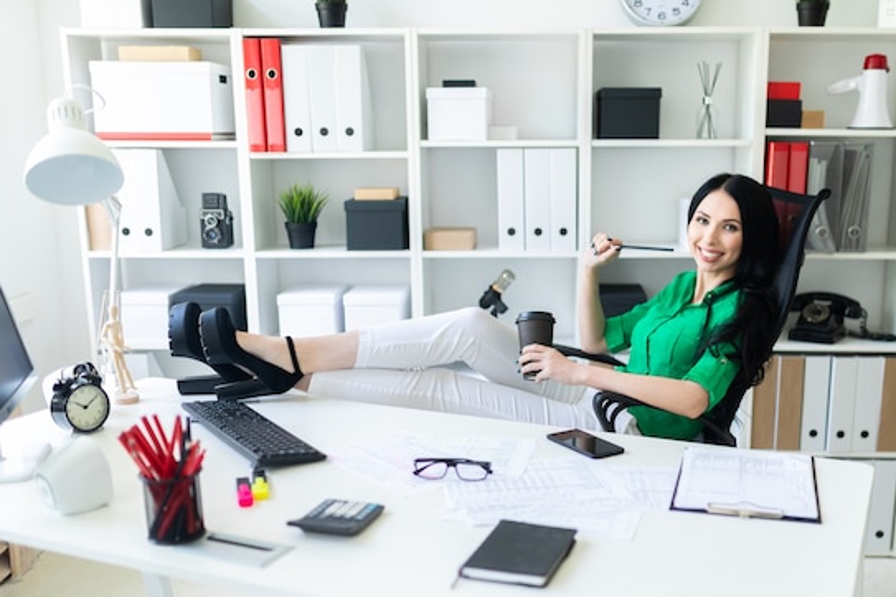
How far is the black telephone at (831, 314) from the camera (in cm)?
343.6
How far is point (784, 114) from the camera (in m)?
3.242
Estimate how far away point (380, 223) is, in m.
3.324
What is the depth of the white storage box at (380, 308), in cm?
336.1
